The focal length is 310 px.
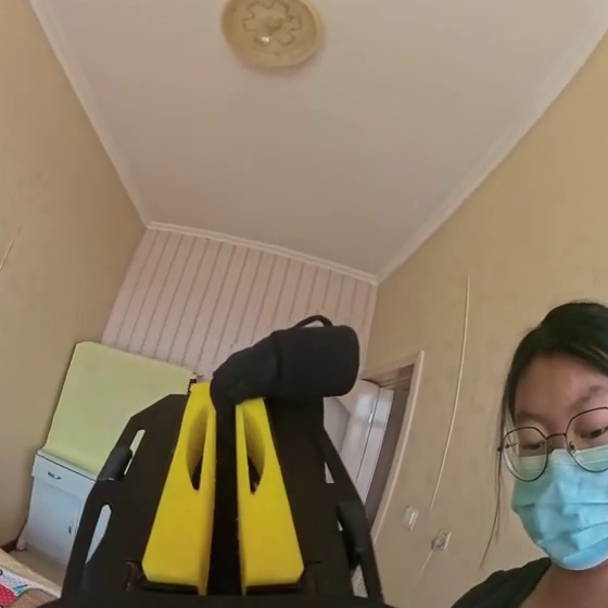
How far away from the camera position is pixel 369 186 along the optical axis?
2.419 m

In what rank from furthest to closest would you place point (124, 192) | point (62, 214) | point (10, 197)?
point (124, 192), point (62, 214), point (10, 197)

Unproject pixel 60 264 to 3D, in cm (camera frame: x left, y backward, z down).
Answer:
(183.3, -189.5, -42.9)

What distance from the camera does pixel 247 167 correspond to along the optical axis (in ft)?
8.082

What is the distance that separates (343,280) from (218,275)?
1327mm

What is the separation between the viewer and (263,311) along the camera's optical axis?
10.068ft

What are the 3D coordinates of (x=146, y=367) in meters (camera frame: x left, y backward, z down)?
(1.316, -2.276, 0.492)

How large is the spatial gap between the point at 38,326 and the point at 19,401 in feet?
1.935

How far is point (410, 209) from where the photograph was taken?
252.6cm

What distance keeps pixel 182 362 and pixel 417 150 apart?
261.6 centimetres

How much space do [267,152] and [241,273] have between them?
1.324 metres

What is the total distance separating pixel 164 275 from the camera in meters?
3.048

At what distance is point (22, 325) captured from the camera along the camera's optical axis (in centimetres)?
152.0

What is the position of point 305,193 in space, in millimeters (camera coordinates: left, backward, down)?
(-41, -2646, -956)

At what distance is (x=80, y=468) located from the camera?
65.50 inches

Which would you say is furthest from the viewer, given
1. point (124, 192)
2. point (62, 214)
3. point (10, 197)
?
point (124, 192)

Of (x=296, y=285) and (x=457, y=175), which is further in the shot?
(x=296, y=285)

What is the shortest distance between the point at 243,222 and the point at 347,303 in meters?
1.359

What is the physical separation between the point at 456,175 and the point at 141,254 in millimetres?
3081

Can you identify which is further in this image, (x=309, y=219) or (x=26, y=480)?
(x=309, y=219)

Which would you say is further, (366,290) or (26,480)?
(366,290)

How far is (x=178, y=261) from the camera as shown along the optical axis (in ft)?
10.338

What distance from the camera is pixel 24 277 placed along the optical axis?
1516 millimetres
